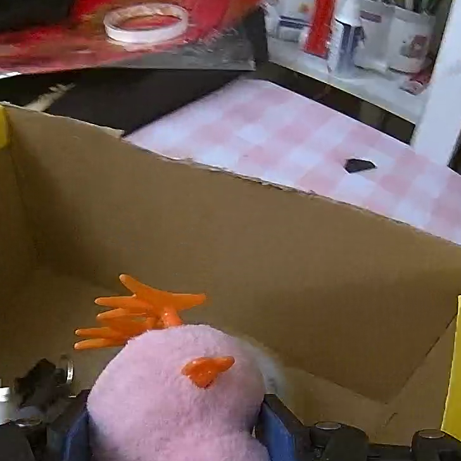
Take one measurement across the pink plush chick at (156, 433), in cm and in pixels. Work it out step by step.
Actual span ≈ 4.3 cm
Edges: (93, 447), (257, 413)
Apparent span = √((257 - 93)² + (447 - 413)²) = 167 px
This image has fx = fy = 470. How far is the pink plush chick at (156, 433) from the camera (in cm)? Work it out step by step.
Distance = focal length · actual span / apparent span = 470 · 4.3 / 167 = 12.1 cm
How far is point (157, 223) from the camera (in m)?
0.214
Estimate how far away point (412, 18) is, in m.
0.451
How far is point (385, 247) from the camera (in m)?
0.165
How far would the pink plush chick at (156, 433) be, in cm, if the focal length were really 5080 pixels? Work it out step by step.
Distance = focal length · actual span / apparent span = 5080 · 4.3 / 167 = 130.8 cm
